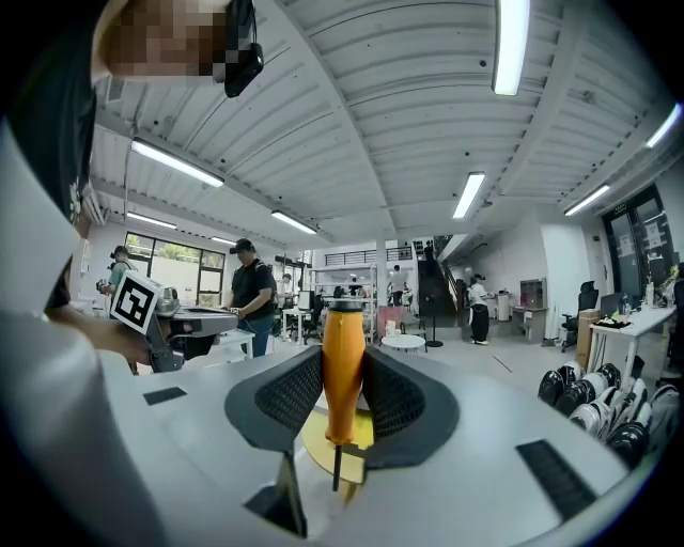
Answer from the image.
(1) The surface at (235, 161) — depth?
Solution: Roughly 1785 mm.
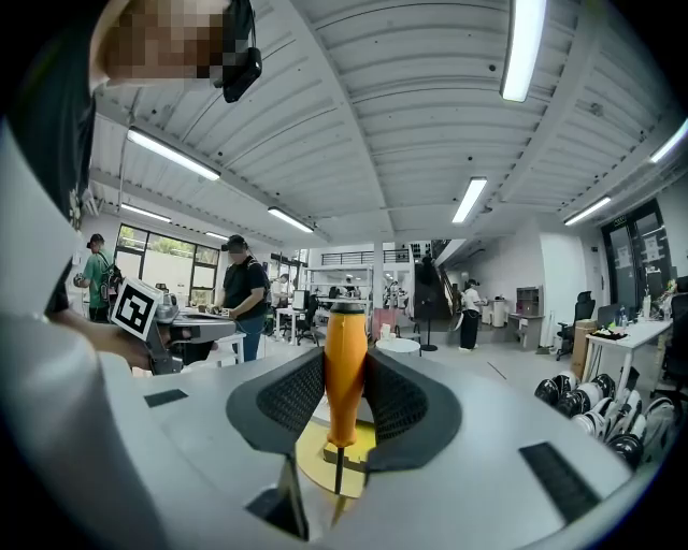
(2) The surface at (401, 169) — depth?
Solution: Roughly 1998 mm.
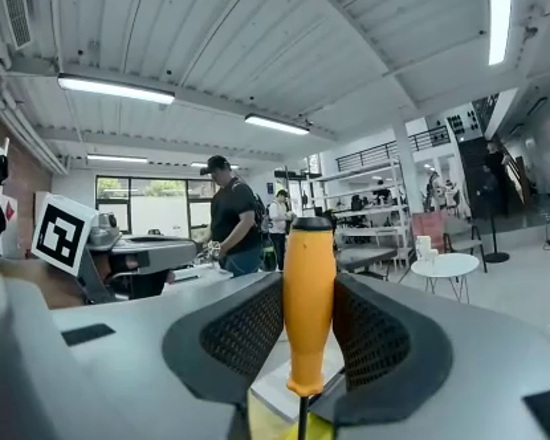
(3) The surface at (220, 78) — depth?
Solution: Roughly 2149 mm.
